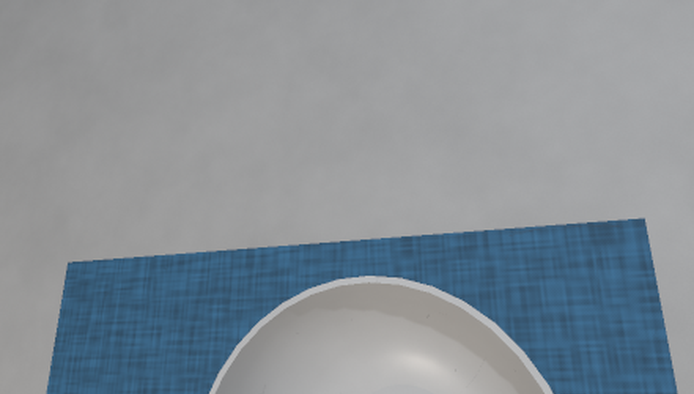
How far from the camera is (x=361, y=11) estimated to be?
1.172 ft

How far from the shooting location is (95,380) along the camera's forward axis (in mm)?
369

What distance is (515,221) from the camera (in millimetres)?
289

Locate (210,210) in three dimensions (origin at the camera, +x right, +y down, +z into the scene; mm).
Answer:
(-92, 7, 368)

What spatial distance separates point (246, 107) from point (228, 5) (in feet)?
0.305

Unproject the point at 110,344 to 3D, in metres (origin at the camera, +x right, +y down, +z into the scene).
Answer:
(-0.155, 0.095, 0.371)

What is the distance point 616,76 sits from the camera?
28.3 centimetres

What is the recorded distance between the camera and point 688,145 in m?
0.263

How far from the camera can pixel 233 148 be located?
1.220 ft

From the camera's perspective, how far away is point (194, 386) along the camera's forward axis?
13.40 inches

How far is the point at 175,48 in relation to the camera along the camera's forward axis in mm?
414

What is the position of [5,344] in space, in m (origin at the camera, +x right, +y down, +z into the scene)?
(-0.244, 0.103, 0.409)

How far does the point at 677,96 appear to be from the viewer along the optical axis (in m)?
0.269
